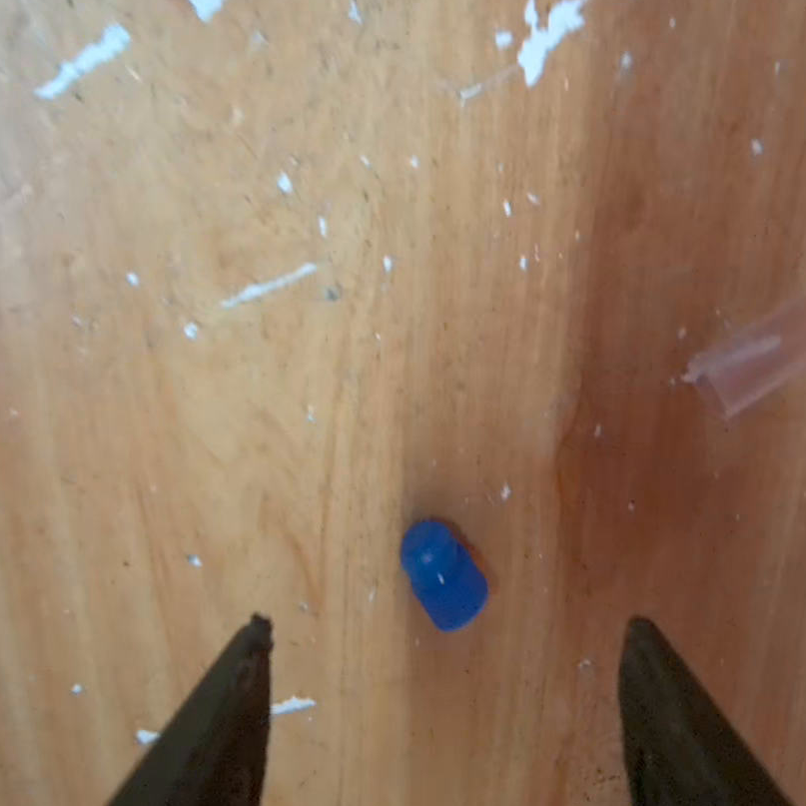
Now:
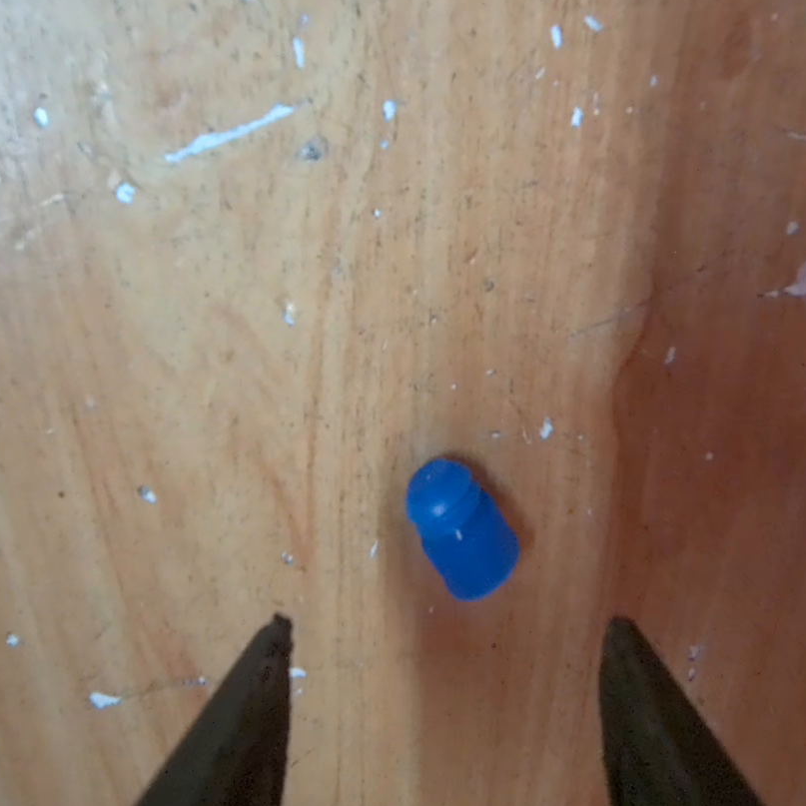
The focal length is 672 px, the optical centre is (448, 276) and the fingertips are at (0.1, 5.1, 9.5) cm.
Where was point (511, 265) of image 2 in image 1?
[477, 370]
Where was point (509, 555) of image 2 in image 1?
[480, 594]
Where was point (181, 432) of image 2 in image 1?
[223, 509]
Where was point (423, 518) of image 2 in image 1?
[413, 567]
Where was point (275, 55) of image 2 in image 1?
[305, 229]
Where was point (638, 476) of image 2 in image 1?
[577, 526]
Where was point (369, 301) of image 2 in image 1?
[370, 401]
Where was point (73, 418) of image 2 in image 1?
[139, 502]
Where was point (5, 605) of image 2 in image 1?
[73, 659]
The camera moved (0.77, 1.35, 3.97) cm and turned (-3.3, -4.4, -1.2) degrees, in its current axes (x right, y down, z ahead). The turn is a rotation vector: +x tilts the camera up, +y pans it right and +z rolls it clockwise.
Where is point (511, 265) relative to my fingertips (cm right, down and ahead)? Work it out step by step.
Same point in image 1: (477, 370)
Lens distortion: small, but non-square pixels can throw off triangulation
Depth ≈ 12.0 cm
Right of the camera = (x - centre x) · depth / focal length = (511 - 448) · 12.0 / 672 = 1.1 cm
Down from the camera = (y - centre y) · depth / focal length = (265 - 276) · 12.0 / 672 = -0.2 cm
Offset = (right, down, depth) - fingertips = (1.1, -0.2, 12.0) - (0.1, 5.1, 9.5) = (1.0, -5.3, 2.5) cm
Would the fingertips close on that exact spot? no
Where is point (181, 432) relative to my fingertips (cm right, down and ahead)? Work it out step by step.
Same point in image 1: (223, 509)
Lens distortion: small
Corrected for the turn = (223, 509) rotated by (3.3, 4.4, 1.2) degrees = (278, 458)
Shift in x = 278 - 181 = 97 px
Pixels from centre = 278 - 448 = -170 px
Depth = (focal length · move right - pixels from centre · move ahead) / shift = (672 · 0.77 - (-170) · 3.97) / 97 = (517.44 - (-674.9)) / 97 = 1192.34 / 97 = 12.3 cm
Right of the camera ≈ -4.9 cm
Down from the camera ≈ 2.7 cm
Offset = (right, down, depth) - fingertips = (-4.9, 2.7, 12.3) - (0.1, 5.1, 9.5) = (-5.0, -2.4, 2.8) cm
Would the fingertips close on that exact spot? no
